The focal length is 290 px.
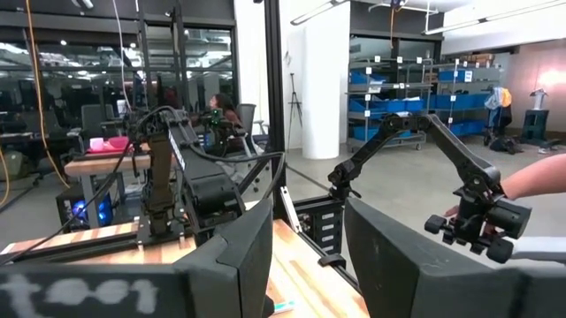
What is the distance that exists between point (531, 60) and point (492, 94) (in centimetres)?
74.3

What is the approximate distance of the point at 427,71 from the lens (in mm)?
5299

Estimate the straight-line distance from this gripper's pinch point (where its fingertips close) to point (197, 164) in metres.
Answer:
0.38

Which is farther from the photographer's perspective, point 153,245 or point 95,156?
point 95,156

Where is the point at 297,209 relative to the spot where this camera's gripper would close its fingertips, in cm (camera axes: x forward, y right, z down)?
(84.7, 3.2, 14.0)

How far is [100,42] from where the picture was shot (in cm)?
376.2

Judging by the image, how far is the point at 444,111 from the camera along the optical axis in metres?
5.26

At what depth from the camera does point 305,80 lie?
463.3 centimetres

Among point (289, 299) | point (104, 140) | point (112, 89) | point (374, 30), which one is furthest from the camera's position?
point (374, 30)

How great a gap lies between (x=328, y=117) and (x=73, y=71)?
3679 millimetres

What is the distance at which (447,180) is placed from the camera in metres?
3.98

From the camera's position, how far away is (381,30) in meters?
5.29

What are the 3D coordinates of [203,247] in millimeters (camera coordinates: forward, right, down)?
(68, -19, 20)

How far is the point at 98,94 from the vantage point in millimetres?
3808

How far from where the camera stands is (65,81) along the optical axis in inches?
145.73

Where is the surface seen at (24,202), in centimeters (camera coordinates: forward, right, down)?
(346.0, -318.1, 49.5)

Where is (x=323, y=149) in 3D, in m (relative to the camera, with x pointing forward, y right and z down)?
(4.846, 0.647, -0.211)

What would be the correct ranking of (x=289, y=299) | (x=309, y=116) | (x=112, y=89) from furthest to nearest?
(x=309, y=116)
(x=112, y=89)
(x=289, y=299)

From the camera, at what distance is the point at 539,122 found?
4549 millimetres

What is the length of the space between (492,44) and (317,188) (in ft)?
14.15

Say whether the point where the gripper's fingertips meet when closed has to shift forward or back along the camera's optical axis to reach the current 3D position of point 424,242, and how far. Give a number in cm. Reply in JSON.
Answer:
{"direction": "back", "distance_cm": 3.9}

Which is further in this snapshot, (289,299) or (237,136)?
(237,136)

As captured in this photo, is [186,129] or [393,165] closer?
[186,129]

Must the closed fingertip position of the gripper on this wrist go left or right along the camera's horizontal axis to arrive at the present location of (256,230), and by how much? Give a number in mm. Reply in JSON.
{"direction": "left", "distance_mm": 18}

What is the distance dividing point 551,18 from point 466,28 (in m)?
1.16

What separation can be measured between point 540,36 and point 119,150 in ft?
20.35

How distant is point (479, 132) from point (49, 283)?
6.49m
